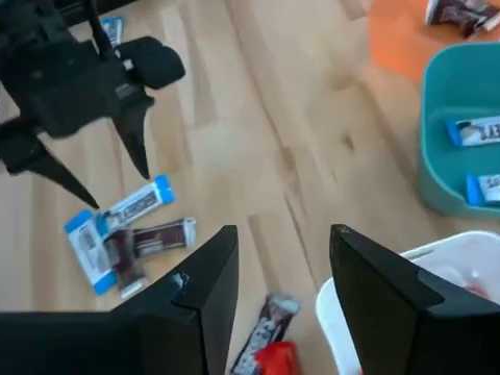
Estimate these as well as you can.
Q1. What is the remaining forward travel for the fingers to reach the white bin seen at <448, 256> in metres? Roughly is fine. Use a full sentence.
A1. The forward distance from the fingertips along the approach axis to the white bin seen at <448, 256> is 0.13 m.

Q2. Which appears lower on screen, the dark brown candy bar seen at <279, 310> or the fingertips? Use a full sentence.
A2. The dark brown candy bar seen at <279, 310> is lower in the picture.

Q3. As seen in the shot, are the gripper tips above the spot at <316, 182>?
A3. No.

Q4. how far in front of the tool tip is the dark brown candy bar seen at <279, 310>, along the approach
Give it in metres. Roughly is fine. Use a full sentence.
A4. The forward offset of the dark brown candy bar seen at <279, 310> from the gripper's fingertips along the gripper's pointing direction is 0.15 m.

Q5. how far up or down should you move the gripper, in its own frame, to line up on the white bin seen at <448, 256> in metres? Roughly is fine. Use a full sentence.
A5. In the eye-in-hand camera, the up/down gap between the gripper's aim and the white bin seen at <448, 256> is 0.09 m down.

